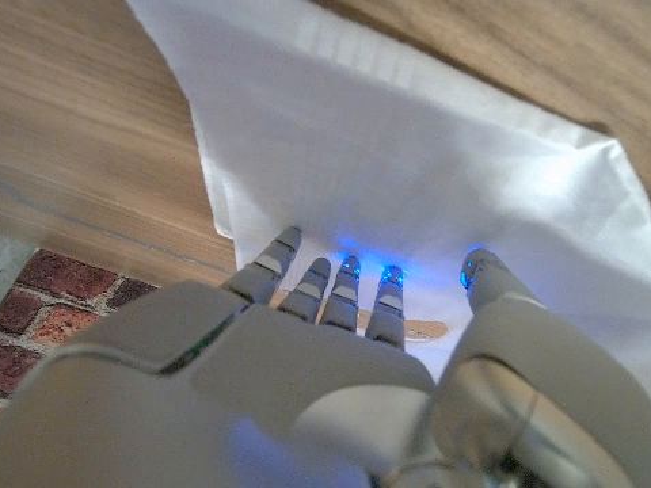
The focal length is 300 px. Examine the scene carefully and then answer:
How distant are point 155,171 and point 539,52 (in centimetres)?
19.6

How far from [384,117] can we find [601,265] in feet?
0.34

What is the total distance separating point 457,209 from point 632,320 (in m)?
0.10

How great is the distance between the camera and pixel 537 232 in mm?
108

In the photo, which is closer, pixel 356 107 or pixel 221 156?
pixel 356 107

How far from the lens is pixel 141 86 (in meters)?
0.13

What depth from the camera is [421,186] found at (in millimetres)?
112

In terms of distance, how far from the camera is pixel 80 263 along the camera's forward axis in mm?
570

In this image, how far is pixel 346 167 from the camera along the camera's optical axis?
11.9cm

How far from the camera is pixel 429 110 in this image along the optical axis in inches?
3.44

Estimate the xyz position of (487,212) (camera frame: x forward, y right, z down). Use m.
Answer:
(0.110, 0.063, -0.011)

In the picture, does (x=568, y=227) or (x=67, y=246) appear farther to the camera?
(x=67, y=246)

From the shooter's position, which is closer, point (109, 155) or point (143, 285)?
point (109, 155)

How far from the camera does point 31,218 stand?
0.40 meters

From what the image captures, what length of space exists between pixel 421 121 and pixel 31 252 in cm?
72.1

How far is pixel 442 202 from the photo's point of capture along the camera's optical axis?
0.11 metres

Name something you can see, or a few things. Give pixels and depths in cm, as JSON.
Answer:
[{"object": "handkerchief", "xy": [469, 176], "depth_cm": 10.1}]

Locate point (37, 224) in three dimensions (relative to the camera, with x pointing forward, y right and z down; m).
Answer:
(0.416, -0.344, -0.021)
